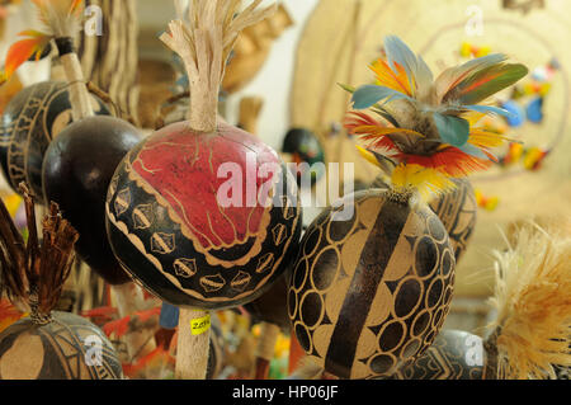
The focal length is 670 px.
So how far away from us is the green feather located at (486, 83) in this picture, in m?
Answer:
0.411
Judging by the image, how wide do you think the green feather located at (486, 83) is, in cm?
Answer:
1.6
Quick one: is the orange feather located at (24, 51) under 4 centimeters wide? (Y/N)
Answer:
Y
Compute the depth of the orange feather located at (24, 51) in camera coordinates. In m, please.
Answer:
0.510
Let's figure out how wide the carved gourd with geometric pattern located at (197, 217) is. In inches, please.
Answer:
4.5
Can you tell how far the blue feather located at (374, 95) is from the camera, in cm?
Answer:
38.8
